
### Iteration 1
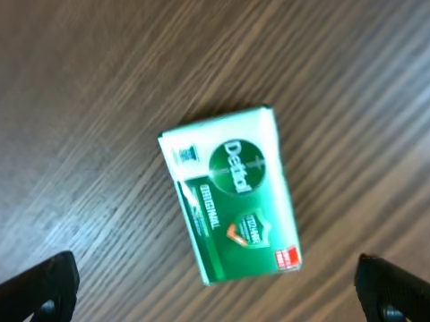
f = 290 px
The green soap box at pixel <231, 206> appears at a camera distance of 146 mm.

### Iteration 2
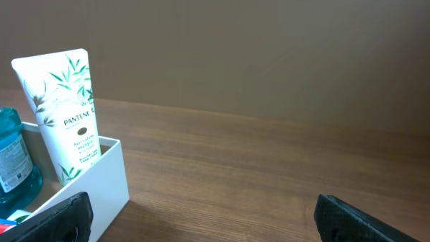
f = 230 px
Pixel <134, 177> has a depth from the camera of 383 mm.
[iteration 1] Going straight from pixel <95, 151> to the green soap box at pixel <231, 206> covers 89 mm.
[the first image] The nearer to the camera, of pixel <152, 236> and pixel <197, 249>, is pixel <197, 249>.
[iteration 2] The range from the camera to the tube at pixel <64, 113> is 235 mm.
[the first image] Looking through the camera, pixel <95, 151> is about 175 mm away.
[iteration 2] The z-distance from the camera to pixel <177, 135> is 516 mm.
